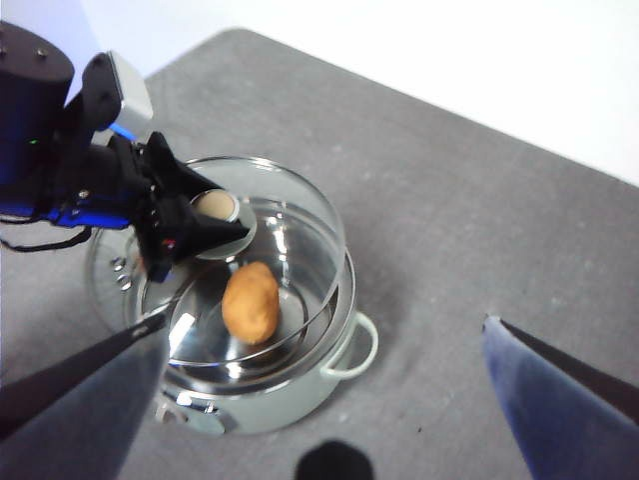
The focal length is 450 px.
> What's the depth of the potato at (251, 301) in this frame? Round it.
19 inches.
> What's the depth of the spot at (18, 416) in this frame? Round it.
3 inches.
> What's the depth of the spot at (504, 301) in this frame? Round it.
24 inches.
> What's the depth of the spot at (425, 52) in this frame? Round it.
31 inches.
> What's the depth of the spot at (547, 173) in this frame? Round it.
29 inches.
